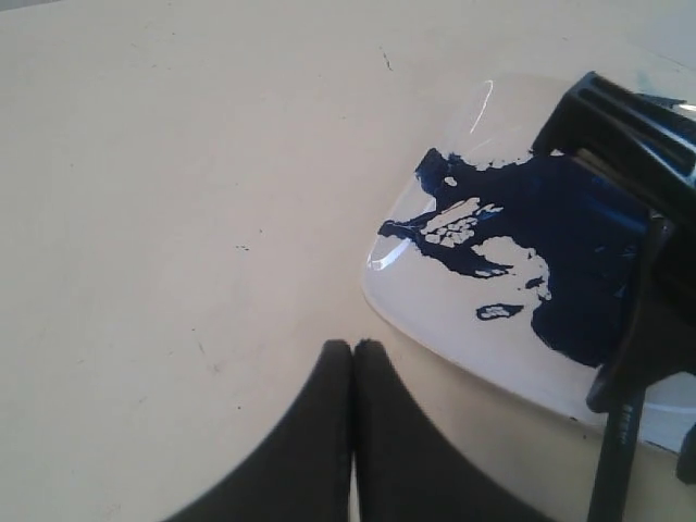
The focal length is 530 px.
What is the direct line distance between the brush @ column 613, row 456 and the spot at column 476, row 336 in mm? Leave out the unit. Answer: 74
What is the direct line distance between the spot at column 619, row 251 and the puddle @ column 576, row 250 in mm? Leave out the unit. Answer: 21
What is the direct line distance between the spot at column 496, row 384 and the spot at column 141, row 139 in mm? Leave out the unit. Answer: 318
What is the direct line distance between the spot at column 578, row 459 and the spot at column 654, row 430 in mm? Leave out the unit. Answer: 32
Find out if the puddle @ column 576, row 250 is farther than 130 mm from the camera
Return a boolean. Answer: True
Which one is farther, camera-wise: the spot at column 476, row 336 or the brush @ column 613, row 456? Answer: spot at column 476, row 336
